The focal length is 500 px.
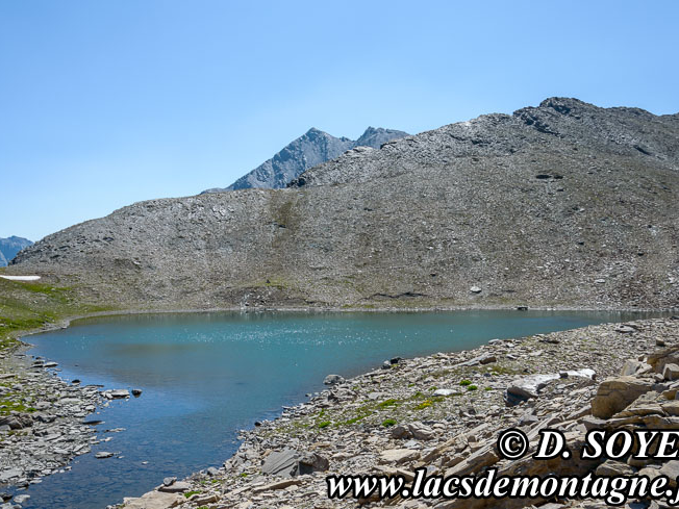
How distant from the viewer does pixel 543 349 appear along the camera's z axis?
35.3 m

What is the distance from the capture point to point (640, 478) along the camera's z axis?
29.8 ft

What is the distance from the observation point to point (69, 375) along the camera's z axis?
134 feet

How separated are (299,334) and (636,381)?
54.3 m

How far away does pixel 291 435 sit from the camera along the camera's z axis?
23768 millimetres

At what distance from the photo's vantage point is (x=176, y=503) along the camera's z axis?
16286 mm

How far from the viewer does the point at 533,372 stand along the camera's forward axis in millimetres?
29235

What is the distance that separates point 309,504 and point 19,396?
2673cm

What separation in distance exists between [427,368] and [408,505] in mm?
23343

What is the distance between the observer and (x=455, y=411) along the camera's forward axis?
2251cm

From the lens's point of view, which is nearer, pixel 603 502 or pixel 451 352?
pixel 603 502

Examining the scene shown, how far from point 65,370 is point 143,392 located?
1233 centimetres

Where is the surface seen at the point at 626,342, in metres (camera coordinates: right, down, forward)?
(21.32, 6.60, 37.26)

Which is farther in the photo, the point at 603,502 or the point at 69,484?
the point at 69,484

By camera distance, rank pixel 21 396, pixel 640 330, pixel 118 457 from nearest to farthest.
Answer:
pixel 118 457, pixel 21 396, pixel 640 330

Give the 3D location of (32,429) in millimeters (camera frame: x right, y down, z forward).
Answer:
(-15971, 9121, 25491)

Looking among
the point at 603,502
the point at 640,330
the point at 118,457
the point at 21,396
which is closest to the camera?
the point at 603,502

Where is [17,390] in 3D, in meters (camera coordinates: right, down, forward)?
(-21.47, 9.10, 32.59)

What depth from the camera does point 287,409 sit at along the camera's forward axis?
2985cm

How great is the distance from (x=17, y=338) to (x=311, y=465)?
2236 inches

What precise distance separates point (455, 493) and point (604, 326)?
42141 mm

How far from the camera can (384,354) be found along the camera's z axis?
155 ft

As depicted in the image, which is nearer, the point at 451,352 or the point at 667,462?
the point at 667,462
